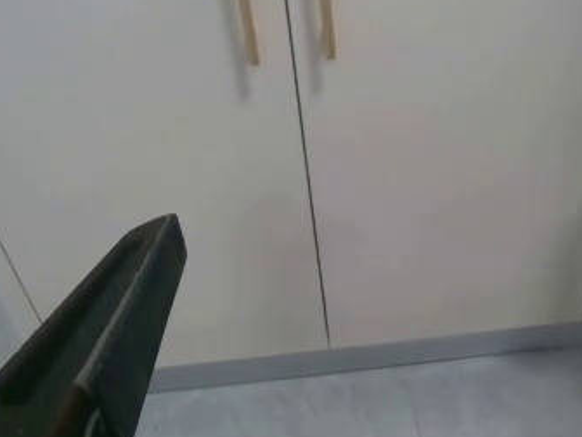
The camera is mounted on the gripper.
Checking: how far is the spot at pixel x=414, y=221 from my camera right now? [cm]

In camera coordinates, the spot at pixel x=414, y=221 has a depth of 77.1 centimeters.

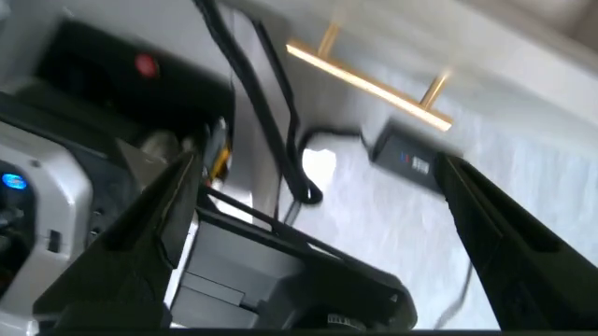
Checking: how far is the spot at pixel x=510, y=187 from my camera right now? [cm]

In camera coordinates, the spot at pixel x=510, y=187 has a depth of 72.4 centimeters.

